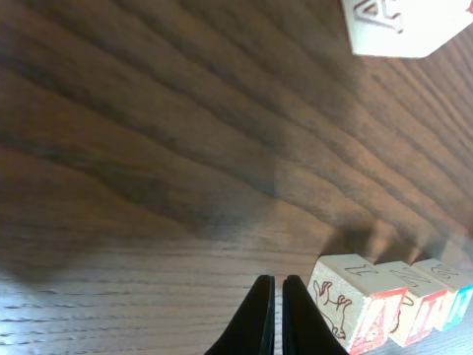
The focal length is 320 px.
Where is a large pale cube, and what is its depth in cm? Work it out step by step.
Position in the image: (397, 28)
Edge pixels: (348, 29), (463, 29)
Span in the image = 463 − 348 = 115 px
Physical span ≈ 3.7 cm
Distance = focal length × physical span / span in the image = 320 × 3.7 / 115 = 10.3 cm
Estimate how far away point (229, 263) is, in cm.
11.9
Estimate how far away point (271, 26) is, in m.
0.098
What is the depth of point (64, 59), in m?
0.071
